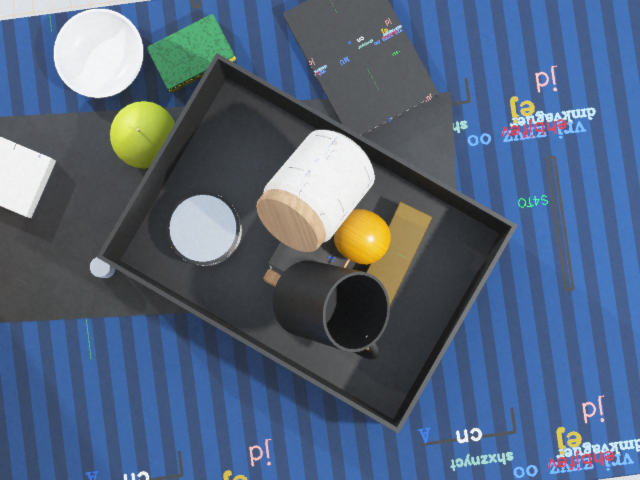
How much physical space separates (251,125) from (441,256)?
27.3cm

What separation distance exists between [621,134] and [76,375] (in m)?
0.703

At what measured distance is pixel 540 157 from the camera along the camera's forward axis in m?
1.557

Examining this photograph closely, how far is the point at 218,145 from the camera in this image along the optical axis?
5.121 feet

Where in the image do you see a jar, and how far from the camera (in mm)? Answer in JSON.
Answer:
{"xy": [315, 190], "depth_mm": 1367}

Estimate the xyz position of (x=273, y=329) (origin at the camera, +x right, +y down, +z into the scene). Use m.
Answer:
(-0.055, 0.105, 1.547)

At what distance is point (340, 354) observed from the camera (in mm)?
1544

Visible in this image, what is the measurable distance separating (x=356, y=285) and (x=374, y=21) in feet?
1.076

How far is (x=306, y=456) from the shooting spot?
5.059 ft

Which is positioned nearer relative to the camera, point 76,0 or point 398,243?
point 398,243

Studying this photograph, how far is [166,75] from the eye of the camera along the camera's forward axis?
154.5 cm

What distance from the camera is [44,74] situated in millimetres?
1573

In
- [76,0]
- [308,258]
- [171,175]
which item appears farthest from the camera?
[76,0]

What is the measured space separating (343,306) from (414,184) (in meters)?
0.185

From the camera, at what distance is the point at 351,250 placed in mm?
1420

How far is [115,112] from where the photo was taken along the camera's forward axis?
1.568 m

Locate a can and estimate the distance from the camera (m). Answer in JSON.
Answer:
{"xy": [204, 229], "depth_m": 1.520}

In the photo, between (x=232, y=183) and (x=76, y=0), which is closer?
(x=232, y=183)

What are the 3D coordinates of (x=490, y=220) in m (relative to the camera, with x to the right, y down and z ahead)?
(0.192, -0.022, 1.482)
